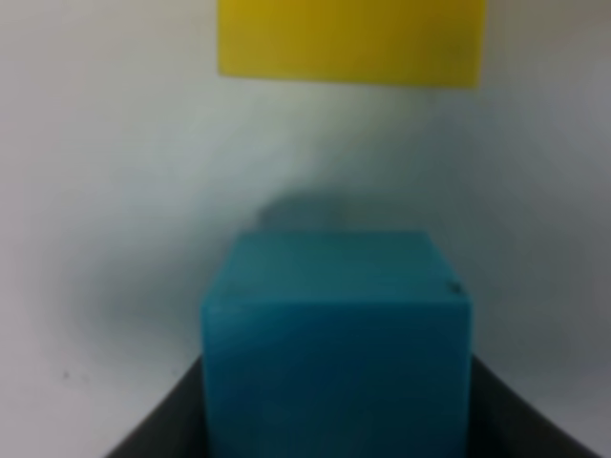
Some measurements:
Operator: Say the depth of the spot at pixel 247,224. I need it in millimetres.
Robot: The spot at pixel 247,224 sits about 142 millimeters away.
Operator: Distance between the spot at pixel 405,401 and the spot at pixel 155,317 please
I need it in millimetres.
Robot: The distance is about 80 millimeters.
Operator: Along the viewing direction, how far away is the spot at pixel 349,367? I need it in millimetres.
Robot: I'd say 92 millimeters.
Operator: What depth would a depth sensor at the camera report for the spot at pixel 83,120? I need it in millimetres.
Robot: Roughly 141 millimeters from the viewpoint.
